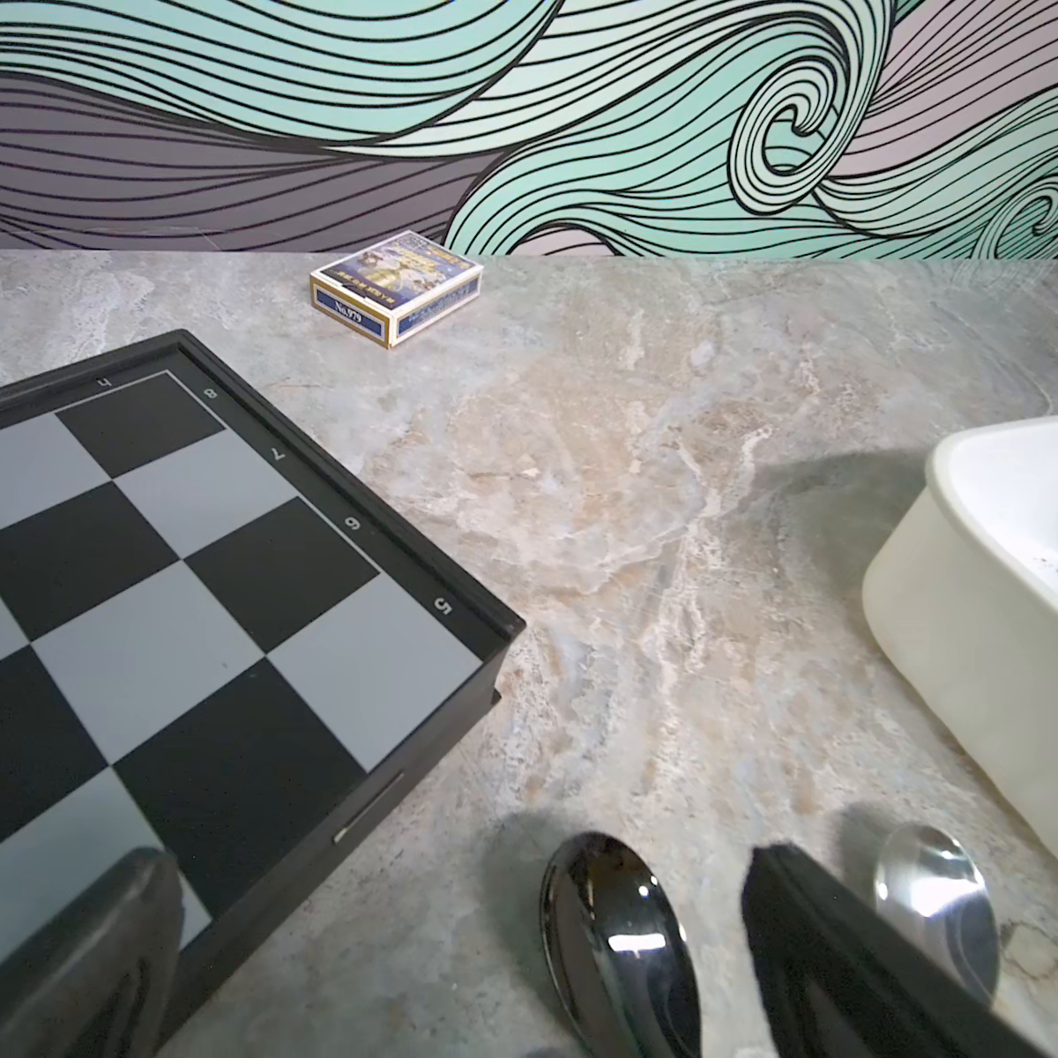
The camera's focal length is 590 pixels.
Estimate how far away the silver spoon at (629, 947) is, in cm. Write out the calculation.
Physical size ≈ 3.2 cm
Edges: (549, 970), (682, 933)
Apparent size = √((682 − 549)² + (970 − 933)²) = 138 px
Depth = focal length × physical size / apparent size = 590 × 3.2 / 138 = 13.7 cm
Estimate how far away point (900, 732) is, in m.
0.210
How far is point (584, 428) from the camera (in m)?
0.304
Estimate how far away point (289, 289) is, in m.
0.357
